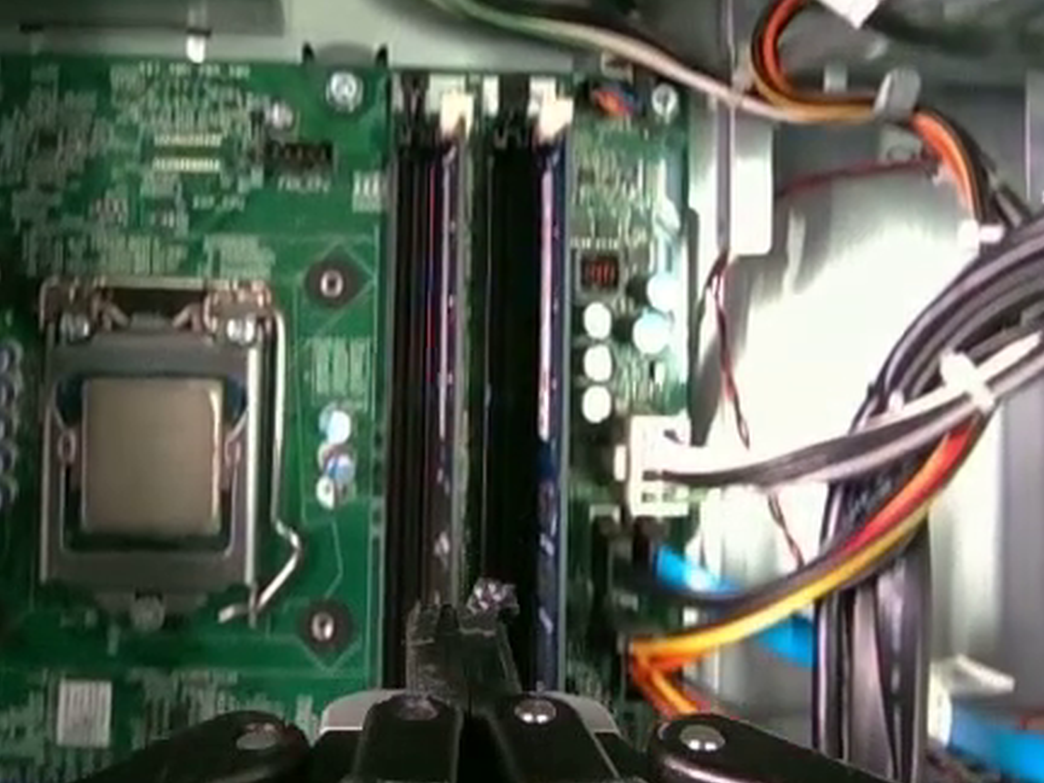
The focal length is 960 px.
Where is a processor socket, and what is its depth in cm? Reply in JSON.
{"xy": [153, 462], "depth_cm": 20.4}
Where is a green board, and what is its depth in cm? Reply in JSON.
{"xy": [112, 160], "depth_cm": 21.3}
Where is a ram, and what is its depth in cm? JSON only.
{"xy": [518, 375], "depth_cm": 20.5}
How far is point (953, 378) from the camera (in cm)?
16.5
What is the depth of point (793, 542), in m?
0.204
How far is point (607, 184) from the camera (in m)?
0.217
